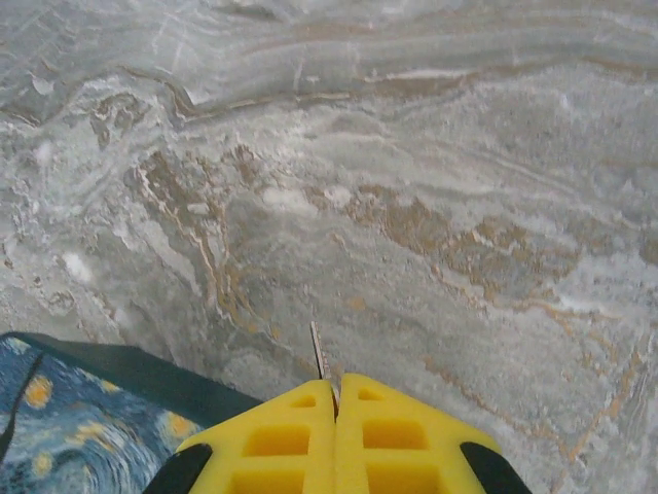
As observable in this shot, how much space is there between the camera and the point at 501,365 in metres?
0.190

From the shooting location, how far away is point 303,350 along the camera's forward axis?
217 millimetres

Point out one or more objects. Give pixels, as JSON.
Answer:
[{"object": "key", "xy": [319, 355]}]

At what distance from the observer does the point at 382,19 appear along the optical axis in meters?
0.266

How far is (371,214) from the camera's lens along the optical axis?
229 mm

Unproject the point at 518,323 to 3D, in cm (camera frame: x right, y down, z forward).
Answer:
(9.1, 3.7, 19.4)

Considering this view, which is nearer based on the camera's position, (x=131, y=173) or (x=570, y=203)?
(x=570, y=203)

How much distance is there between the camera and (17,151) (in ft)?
1.061

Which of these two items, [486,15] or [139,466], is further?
[486,15]

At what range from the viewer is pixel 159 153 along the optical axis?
0.930ft

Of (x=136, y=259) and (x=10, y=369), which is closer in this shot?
(x=10, y=369)

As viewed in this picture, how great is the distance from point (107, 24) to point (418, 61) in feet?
0.896

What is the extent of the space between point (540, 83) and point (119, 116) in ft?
0.955

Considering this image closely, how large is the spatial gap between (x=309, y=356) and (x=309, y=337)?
1.0cm

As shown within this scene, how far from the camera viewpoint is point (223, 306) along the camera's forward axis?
0.778 feet

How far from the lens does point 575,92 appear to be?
218mm

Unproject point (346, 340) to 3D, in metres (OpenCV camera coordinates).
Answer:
(0.008, 0.050, 0.213)

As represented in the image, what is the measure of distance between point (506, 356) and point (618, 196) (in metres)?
0.098
